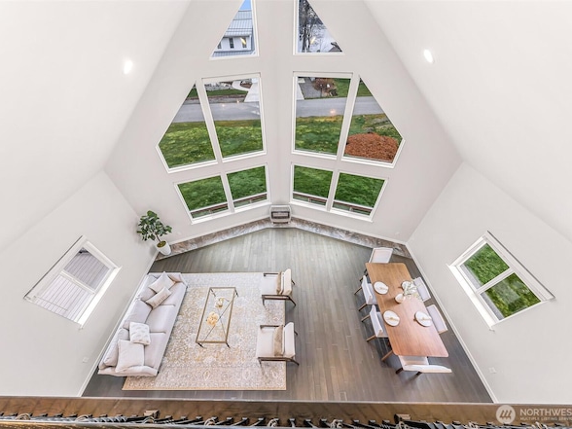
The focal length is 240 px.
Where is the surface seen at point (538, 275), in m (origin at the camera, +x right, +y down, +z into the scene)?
(3.44, 0.84, 3.45)

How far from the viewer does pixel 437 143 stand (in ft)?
15.7

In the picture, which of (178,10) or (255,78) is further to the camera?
(255,78)

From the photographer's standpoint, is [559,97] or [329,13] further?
[329,13]

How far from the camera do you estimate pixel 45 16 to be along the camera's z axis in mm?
1532

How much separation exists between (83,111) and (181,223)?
4.00 meters

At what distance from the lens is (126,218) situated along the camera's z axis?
5.40m

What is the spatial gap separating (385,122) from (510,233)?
9.31 ft

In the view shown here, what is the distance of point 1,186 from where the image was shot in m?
2.24

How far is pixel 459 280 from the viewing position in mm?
4792

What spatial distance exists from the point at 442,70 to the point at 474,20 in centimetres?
115

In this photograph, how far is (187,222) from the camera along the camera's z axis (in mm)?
6496

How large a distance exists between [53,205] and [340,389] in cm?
540

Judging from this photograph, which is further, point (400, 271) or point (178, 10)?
point (400, 271)

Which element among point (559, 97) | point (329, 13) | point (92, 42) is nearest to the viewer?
point (559, 97)

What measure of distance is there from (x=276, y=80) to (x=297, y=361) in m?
5.56

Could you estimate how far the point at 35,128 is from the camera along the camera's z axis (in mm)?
2184

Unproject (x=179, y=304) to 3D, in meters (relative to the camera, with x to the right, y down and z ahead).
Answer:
(-2.29, 1.93, 5.08)

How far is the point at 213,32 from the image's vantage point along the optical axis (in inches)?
163

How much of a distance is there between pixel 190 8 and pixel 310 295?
5739 millimetres

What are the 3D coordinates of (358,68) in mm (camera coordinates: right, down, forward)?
(1314, -2678, 4488)

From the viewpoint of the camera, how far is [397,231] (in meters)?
6.43

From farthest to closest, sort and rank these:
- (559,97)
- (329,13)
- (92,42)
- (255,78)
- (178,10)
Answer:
(255,78), (329,13), (178,10), (92,42), (559,97)
